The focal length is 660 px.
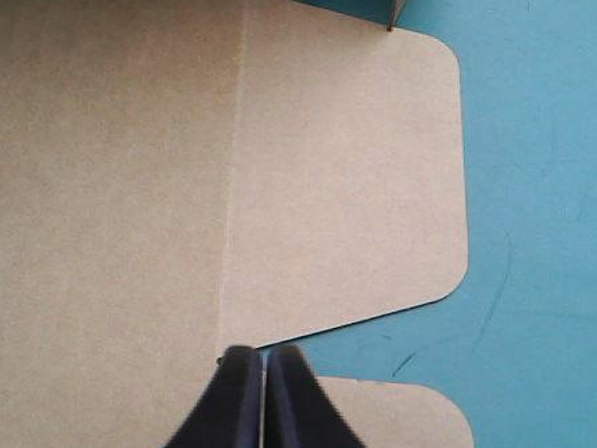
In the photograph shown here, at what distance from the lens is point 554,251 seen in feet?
0.881

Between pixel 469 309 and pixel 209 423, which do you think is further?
pixel 469 309

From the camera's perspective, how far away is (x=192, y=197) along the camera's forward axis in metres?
0.280

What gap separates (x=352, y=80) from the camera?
11.71 inches

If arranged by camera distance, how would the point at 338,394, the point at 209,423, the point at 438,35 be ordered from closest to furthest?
the point at 209,423
the point at 338,394
the point at 438,35

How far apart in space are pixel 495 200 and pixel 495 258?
0.081ft

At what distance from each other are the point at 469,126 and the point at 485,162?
0.018m

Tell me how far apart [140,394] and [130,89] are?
0.136 metres

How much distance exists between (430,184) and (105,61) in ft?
0.516

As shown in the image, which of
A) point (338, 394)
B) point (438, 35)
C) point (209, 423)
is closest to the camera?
point (209, 423)

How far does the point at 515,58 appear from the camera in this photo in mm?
299

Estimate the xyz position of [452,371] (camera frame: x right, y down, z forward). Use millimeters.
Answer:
(57, 55, 254)

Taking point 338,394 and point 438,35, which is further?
point 438,35

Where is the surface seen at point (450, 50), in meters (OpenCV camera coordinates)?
(0.067, -0.077, 0.301)

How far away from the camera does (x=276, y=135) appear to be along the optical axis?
0.289 metres

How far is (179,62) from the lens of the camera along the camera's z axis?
30.3 cm

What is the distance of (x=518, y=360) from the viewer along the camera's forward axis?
254 mm

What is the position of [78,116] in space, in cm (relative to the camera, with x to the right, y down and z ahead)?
(-9.9, -4.8, 29.5)

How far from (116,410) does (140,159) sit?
0.346ft

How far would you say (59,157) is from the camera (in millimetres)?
288

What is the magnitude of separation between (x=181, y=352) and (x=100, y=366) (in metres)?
0.032

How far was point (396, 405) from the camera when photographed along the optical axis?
24.9 centimetres

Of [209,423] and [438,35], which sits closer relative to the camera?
[209,423]
